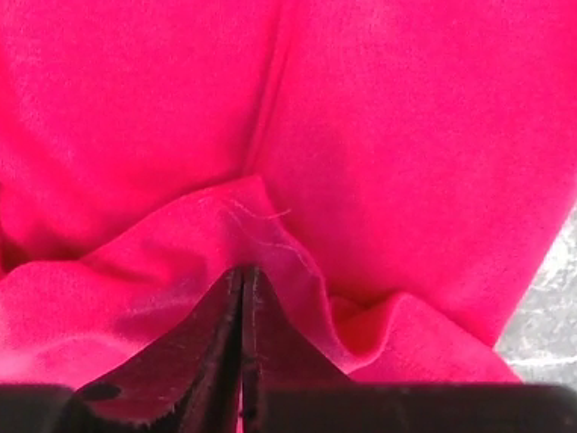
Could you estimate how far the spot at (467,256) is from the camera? ~0.170 meters
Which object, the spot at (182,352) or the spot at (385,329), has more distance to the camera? the spot at (385,329)
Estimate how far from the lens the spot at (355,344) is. ~0.166 meters
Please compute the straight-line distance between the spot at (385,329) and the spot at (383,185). ~0.041 meters
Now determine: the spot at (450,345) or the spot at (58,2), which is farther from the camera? the spot at (450,345)
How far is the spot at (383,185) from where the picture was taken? ~0.154 meters
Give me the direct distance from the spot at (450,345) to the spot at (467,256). ~0.030 meters
